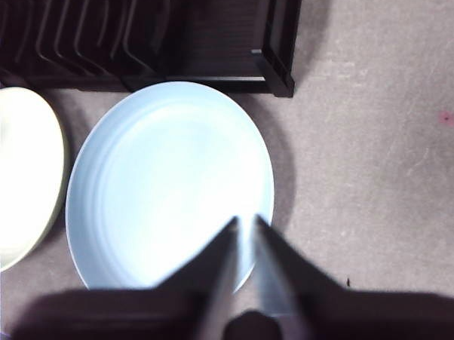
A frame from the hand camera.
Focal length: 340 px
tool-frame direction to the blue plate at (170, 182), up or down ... down
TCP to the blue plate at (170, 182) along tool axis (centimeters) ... 17
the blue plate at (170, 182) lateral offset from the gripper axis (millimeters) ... left 71
